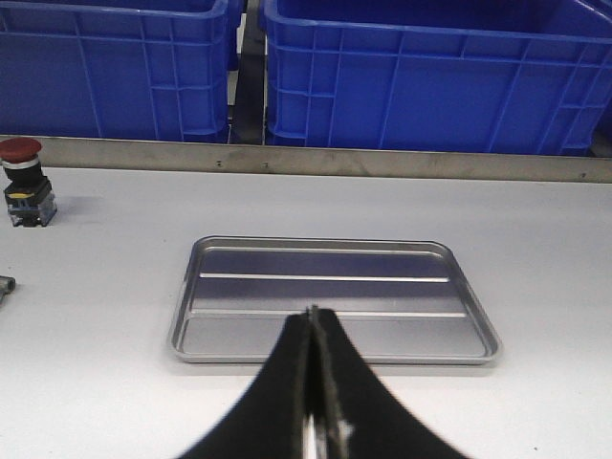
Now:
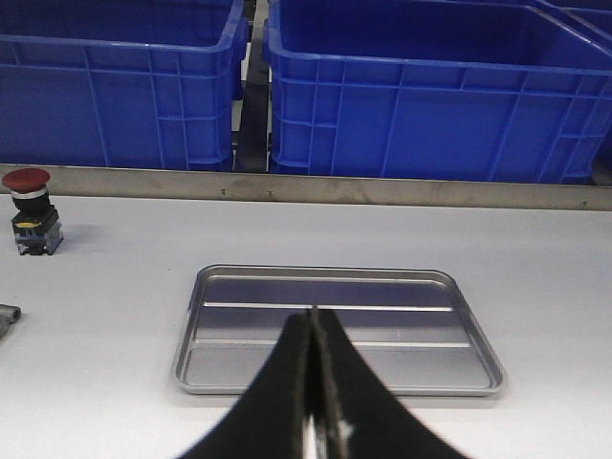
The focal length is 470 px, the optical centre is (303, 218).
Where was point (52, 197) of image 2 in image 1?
[44, 168]
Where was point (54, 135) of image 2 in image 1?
[46, 105]
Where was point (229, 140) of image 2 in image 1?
[224, 110]
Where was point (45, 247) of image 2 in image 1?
[39, 218]
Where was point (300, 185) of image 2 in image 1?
[297, 157]
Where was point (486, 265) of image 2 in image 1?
[483, 236]
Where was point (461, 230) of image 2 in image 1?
[459, 202]
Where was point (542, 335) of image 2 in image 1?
[538, 305]
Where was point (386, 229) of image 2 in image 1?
[384, 201]
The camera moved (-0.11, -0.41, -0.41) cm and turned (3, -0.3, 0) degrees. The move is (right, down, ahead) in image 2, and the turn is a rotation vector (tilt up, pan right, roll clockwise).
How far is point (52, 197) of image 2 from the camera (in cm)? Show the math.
In image 1: (44, 168)
Lens distortion: small
Corrected for the turn = (44, 168) rotated by (-3, 0.3, 0) degrees = (48, 193)
Parallax in x = 48 - 52 = -4 px, too small to triangulate
Depth ≈ 56.1 cm
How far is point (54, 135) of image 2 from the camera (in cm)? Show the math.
In image 1: (46, 105)
Lens distortion: small
Corrected for the turn = (46, 105) rotated by (-3, 0.3, 0) degrees = (52, 131)
Parallax in y = 131 - 135 = -4 px, too small to triangulate
Depth ≈ 54.2 cm
